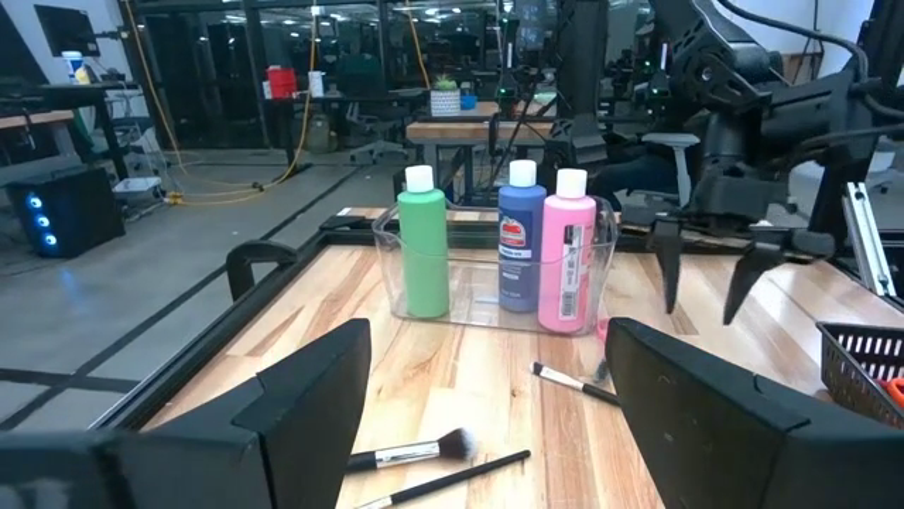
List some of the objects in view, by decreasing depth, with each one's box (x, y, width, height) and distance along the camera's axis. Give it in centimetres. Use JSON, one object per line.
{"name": "office chair", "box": [338, 72, 72, 92], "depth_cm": 461.1}
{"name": "red container", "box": [267, 66, 30, 33], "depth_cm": 348.8}
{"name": "computer monitor", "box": [35, 6, 65, 51], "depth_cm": 312.4}
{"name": "black computer tower", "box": [7, 167, 117, 90], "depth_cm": 281.0}
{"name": "clear plastic bin", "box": [373, 198, 244, 137], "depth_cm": 47.8}
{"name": "green paint bottle", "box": [397, 165, 52, 153], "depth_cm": 45.5}
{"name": "makeup brush", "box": [533, 362, 87, 44], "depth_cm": 42.5}
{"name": "black plastic basket", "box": [816, 322, 88, 106], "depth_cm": 38.8}
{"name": "makeup brush", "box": [346, 428, 130, 46], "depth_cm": 33.7}

